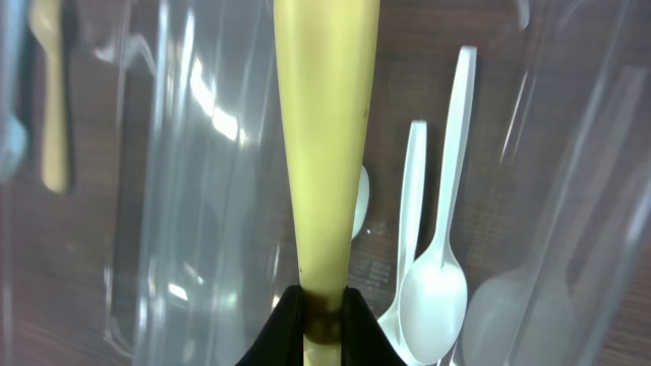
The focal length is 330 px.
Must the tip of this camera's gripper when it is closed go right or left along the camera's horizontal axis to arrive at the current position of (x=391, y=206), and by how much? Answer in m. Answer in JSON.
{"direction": "right", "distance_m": 0.040}

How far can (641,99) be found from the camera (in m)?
0.155

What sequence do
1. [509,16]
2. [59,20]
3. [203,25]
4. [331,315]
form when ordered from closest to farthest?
[331,315], [509,16], [203,25], [59,20]

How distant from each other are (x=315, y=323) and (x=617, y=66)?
0.184 m

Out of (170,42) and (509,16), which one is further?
(170,42)

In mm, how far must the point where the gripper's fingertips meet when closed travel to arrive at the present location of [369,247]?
106

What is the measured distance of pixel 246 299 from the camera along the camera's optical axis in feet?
0.734

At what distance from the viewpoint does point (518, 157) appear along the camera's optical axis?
171 mm

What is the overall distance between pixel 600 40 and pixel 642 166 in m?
0.064

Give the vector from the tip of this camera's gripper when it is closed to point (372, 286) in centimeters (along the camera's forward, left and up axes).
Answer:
(10.4, -3.1, -2.8)

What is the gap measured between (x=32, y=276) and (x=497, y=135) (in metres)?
0.366

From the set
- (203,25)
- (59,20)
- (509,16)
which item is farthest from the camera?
(59,20)

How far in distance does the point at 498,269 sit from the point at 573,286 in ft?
0.121

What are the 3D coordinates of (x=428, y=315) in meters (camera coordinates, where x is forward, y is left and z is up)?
(0.181, -0.059, -0.074)

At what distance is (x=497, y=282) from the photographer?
182 mm

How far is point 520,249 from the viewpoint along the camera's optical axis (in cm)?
17.7

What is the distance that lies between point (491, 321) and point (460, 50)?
0.150 meters

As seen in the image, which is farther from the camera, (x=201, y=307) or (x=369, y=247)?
(x=201, y=307)

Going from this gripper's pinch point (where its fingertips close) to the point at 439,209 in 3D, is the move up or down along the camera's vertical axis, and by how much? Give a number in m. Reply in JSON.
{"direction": "up", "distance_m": 0.019}

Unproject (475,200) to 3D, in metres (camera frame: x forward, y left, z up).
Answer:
(0.179, -0.083, -0.010)

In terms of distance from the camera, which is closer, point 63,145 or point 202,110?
point 202,110

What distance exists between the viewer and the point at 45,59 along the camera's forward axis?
0.241 metres

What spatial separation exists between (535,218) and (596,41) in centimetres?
9.0

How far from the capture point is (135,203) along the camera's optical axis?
0.779 ft

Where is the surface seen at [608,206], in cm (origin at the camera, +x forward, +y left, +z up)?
(16.4, -14.4, -1.2)

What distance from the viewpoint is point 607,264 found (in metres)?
0.167

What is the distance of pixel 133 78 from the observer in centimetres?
22.4
